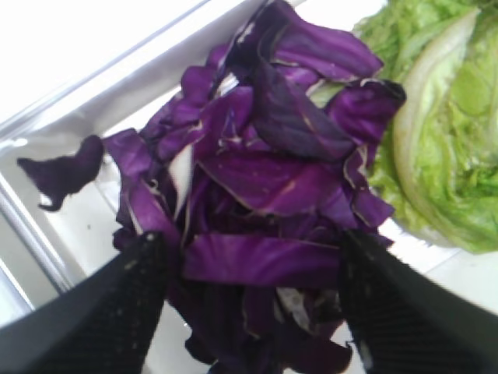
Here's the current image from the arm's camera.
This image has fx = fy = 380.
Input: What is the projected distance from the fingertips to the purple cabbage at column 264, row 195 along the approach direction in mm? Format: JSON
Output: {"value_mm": 7}
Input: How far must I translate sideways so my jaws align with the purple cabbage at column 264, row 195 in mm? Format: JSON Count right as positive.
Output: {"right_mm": 4}
